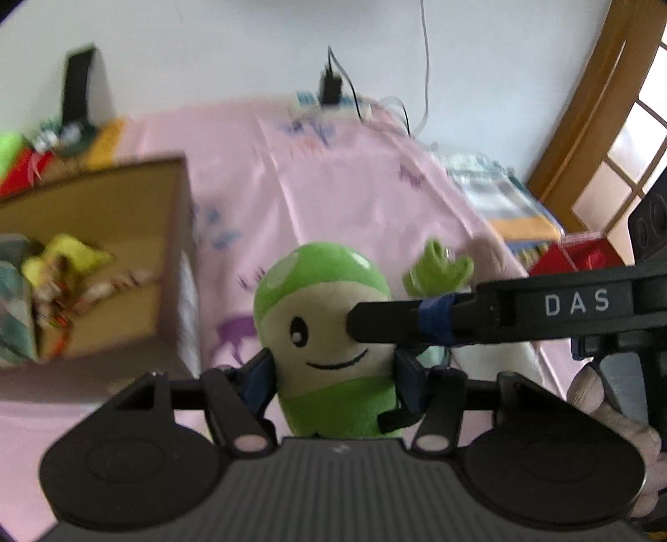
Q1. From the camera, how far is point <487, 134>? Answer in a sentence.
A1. Its depth is about 93.6 centimetres.

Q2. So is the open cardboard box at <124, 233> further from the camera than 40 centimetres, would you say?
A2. no

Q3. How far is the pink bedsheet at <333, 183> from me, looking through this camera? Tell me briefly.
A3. Roughly 43.8 centimetres.

